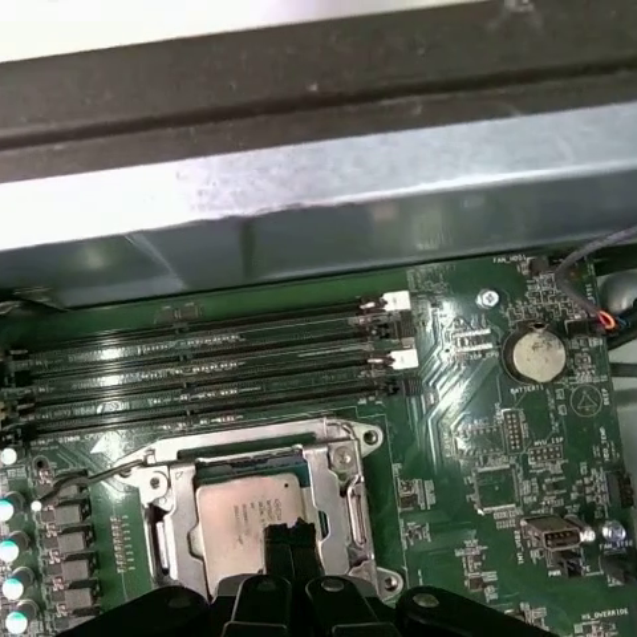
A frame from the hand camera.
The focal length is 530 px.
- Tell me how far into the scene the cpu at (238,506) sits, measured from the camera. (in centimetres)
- It's roughly 19.2 cm from the lens.
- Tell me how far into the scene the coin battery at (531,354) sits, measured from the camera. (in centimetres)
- It's roughly 19.5 cm from the lens.
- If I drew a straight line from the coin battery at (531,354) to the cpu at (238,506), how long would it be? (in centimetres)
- My estimate is 12.2 cm.
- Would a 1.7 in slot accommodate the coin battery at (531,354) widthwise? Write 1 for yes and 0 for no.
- 1
